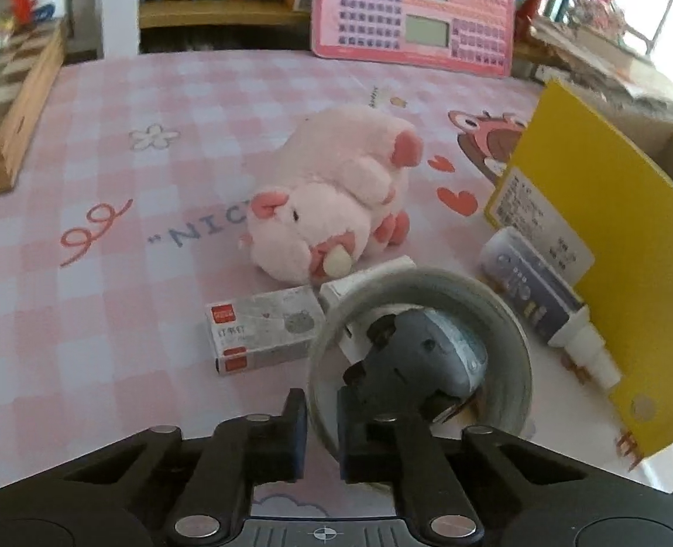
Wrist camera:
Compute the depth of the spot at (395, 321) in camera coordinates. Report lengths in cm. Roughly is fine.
16 centimeters
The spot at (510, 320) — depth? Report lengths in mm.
155 millimeters
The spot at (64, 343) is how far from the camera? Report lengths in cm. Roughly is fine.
18 centimeters
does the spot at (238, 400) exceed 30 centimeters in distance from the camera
no
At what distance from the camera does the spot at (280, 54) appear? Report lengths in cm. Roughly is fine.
45 centimeters
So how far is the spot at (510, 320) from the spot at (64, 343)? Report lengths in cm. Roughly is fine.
20 centimeters
